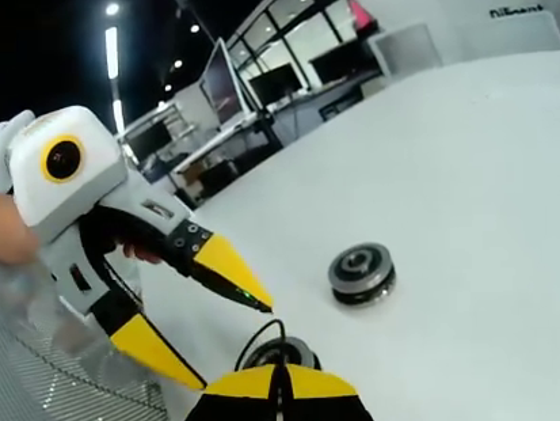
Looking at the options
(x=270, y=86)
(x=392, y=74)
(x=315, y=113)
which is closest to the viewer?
(x=392, y=74)

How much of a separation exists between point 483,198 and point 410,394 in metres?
0.16

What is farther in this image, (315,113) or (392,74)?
(315,113)

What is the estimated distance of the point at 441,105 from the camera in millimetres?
440

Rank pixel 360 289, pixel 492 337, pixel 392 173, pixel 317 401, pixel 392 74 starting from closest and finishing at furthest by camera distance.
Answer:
pixel 317 401 → pixel 492 337 → pixel 360 289 → pixel 392 173 → pixel 392 74

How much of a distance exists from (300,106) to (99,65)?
268.0cm

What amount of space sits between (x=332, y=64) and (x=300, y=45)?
3.229ft

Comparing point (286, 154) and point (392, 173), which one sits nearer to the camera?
point (392, 173)

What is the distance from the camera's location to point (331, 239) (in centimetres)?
24.7

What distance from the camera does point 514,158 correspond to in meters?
0.20

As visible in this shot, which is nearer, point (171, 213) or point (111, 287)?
point (111, 287)

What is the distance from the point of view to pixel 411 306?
144 millimetres

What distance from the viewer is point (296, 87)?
267.1cm

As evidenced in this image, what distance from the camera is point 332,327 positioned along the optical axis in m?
0.16

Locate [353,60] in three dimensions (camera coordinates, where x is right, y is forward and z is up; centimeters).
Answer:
(76.5, 265.5, 158.3)

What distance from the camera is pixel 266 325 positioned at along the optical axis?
0.19m

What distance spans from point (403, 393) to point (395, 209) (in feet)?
0.54

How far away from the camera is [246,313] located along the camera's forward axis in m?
0.21

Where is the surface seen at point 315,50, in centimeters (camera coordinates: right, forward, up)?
(47.9, 347.9, 218.9)

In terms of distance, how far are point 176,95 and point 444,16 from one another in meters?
4.19

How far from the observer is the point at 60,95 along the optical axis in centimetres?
266.4

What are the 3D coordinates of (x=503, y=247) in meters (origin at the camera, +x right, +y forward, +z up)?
(0.138, 0.137, -0.021)

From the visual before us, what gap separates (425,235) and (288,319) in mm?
115
